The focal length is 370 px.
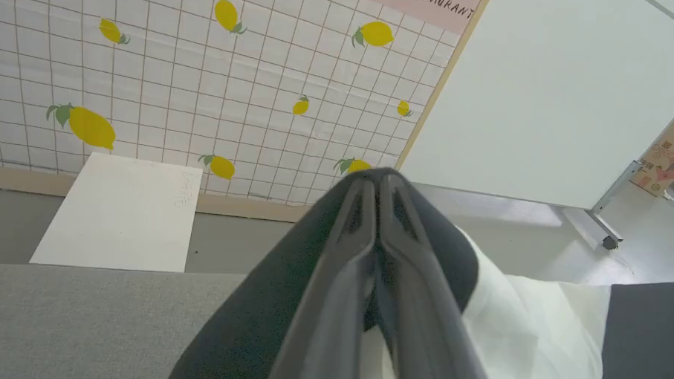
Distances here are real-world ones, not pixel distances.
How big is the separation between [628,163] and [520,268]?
27.47 inches

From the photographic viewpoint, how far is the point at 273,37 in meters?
0.666

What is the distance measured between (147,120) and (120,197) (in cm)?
15.6

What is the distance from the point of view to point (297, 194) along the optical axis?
3.047ft

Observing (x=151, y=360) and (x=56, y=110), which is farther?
(x=56, y=110)

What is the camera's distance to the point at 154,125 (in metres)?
0.743

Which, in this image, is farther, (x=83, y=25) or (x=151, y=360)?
(x=83, y=25)

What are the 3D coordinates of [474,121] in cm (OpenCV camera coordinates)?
(41.8, -20.9, 108.2)

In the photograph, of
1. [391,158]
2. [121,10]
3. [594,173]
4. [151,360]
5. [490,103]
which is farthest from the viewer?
[594,173]

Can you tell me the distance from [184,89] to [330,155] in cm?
33.7

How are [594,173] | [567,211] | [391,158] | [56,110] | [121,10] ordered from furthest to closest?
[567,211] → [594,173] → [391,158] → [56,110] → [121,10]

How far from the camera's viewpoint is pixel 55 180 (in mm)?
785

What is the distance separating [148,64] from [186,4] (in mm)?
132

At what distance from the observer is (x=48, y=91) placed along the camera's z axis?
0.664m

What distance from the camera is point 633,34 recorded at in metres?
0.977

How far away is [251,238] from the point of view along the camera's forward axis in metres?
0.907

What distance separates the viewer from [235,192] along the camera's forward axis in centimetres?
89.1

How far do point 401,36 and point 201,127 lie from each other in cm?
44.7

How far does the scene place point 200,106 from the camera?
0.732 metres

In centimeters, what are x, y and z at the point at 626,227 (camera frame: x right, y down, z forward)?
(143.6, 19.5, 171.6)

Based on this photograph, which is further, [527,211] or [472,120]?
[527,211]

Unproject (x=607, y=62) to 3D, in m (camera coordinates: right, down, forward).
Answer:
(0.823, -0.387, 1.024)

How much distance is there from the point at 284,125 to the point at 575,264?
1180 mm
